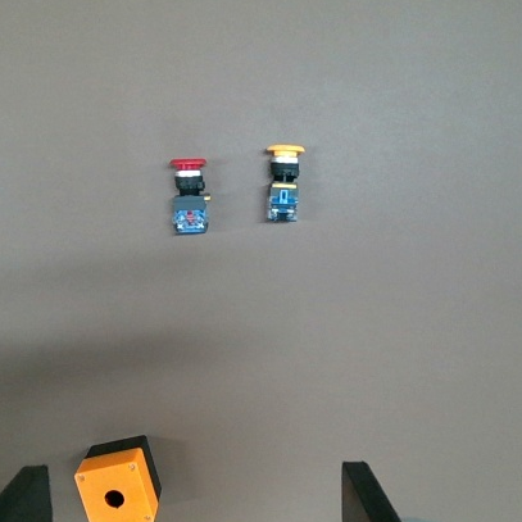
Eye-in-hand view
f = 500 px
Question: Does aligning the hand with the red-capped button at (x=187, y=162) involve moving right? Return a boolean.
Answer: False

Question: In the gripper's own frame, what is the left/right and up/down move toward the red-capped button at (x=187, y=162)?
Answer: Left 2.7 cm, up 15.1 cm

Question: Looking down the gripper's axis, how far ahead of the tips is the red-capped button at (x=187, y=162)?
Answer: 36.3 cm

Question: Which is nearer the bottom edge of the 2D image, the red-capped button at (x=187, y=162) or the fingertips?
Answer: The fingertips

